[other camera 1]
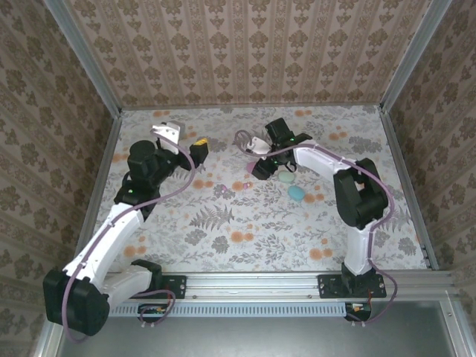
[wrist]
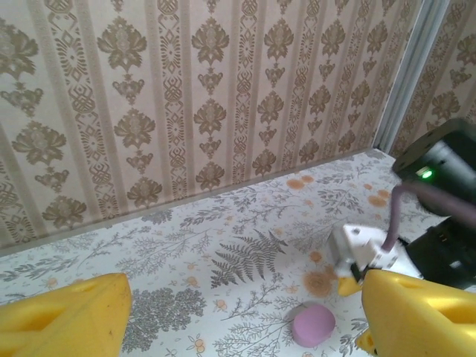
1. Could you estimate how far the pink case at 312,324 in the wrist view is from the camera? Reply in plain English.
Looks like 370mm.
